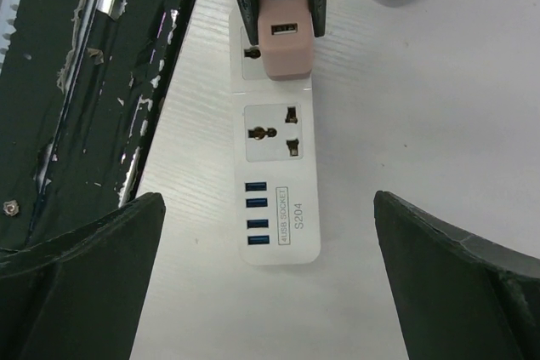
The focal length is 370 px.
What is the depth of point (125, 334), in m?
0.11
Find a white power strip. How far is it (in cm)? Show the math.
Position in the image: (273, 122)
Edges: (234, 138), (314, 135)
Size in pixels = √((314 - 234)² + (138 - 135)²) = 80 px
Real size ≈ 4.7 cm
Depth = focal length × real size / size in pixels = 370 × 4.7 / 80 = 21.7 cm
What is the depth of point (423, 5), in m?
0.25
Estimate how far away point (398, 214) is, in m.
0.12
